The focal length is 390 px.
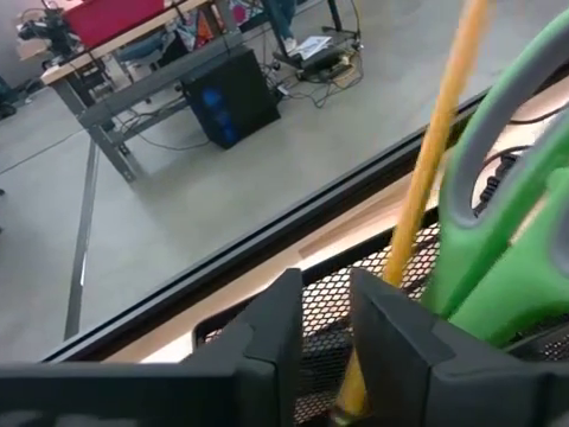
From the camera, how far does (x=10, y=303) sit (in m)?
2.185

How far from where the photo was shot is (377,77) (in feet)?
8.279

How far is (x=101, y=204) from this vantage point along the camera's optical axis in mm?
2721

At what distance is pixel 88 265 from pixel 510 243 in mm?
2410

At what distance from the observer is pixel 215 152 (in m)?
2.638

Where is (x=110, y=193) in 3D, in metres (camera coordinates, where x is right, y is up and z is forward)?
(-1.257, 0.141, 2.800)

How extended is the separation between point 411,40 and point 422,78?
0.661 metres

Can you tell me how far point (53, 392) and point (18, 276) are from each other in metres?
2.877

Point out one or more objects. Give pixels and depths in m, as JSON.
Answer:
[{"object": "green-handled scissors", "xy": [549, 178], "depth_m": 0.090}, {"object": "yellow pencil", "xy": [430, 166], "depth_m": 0.114}]

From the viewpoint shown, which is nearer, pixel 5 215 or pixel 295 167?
pixel 295 167

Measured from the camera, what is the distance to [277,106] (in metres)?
2.783

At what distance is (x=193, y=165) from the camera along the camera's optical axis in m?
2.605

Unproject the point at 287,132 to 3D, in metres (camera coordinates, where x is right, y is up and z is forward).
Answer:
(0.020, 0.512, 2.434)

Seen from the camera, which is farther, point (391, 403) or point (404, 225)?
point (404, 225)

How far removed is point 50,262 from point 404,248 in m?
2.695

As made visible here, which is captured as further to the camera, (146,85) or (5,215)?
(5,215)

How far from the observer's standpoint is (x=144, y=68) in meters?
3.291

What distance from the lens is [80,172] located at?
3.351 m
